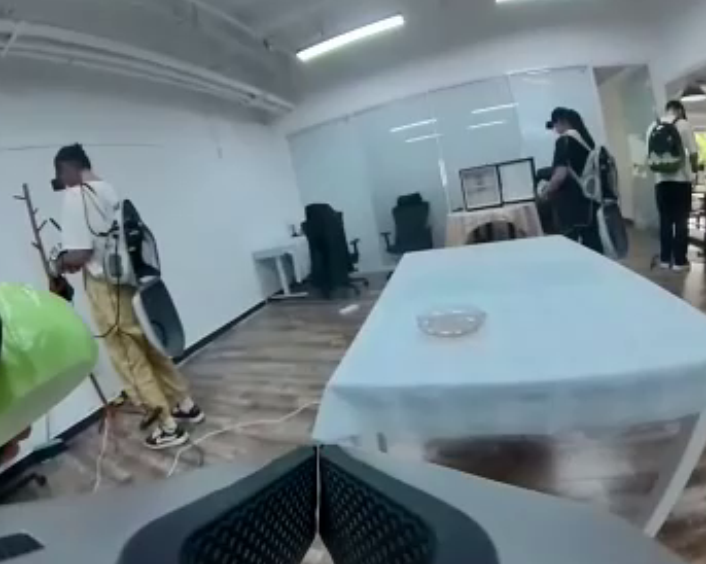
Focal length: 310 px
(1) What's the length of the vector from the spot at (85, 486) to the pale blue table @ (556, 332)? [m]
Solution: 2.20 m.
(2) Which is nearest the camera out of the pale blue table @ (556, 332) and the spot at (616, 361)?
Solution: The spot at (616, 361).
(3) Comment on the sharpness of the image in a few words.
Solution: Somewhat soft and slightly blurry.
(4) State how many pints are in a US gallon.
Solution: Eight pints.
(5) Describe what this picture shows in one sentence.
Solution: Three people wearing backpacks stand in an office-like room with a cloth-covered table, a clear dish on it, black office chairs and a glass wall.
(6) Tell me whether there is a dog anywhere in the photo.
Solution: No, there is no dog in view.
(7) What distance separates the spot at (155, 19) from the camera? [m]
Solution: 2.24 m.
